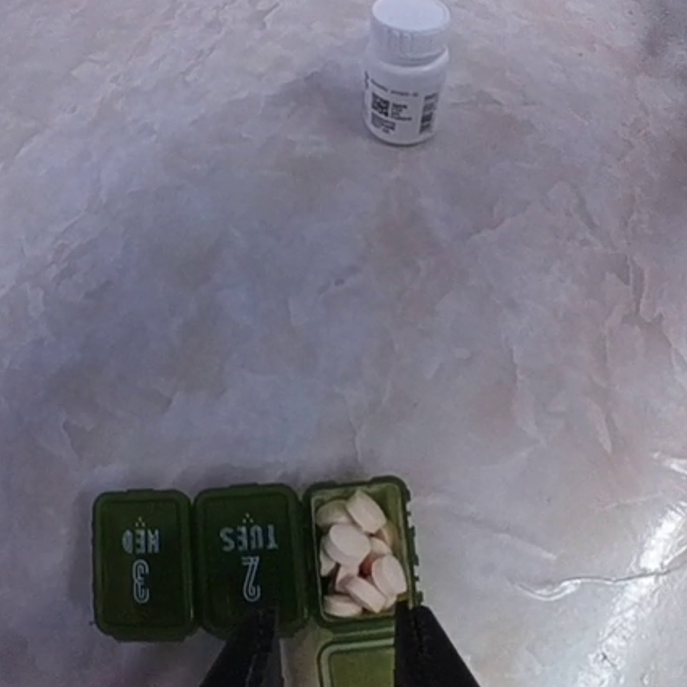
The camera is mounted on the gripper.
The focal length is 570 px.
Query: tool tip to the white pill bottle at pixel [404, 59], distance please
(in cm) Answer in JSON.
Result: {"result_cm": 18.4}
